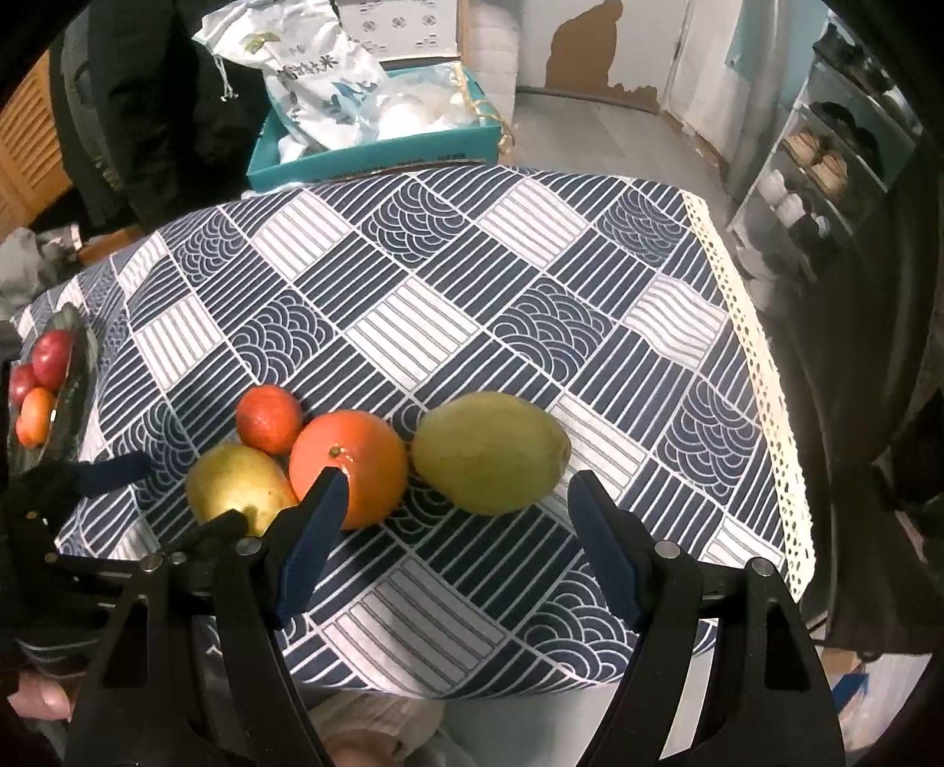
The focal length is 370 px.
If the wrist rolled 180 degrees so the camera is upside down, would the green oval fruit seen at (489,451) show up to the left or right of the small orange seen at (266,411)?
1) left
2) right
1)
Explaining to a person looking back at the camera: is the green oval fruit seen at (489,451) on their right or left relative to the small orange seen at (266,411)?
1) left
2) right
1)
